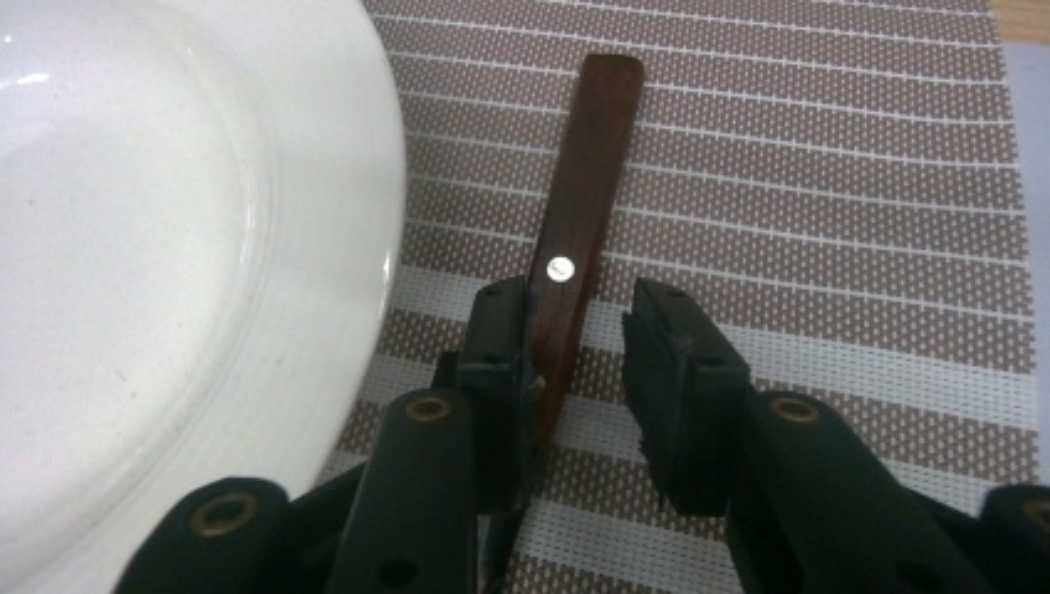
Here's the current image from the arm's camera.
For a narrow frame that holds only half the photo, left or right, which half should go in so the part of the glossy round white ceramic plate @ 201,144 is excluded? Answer: Right.
The glossy round white ceramic plate @ 201,144 should sit in the middle of the final image. Adding canvas is not allowed, only trimming: which side, right or left? Answer: Right.
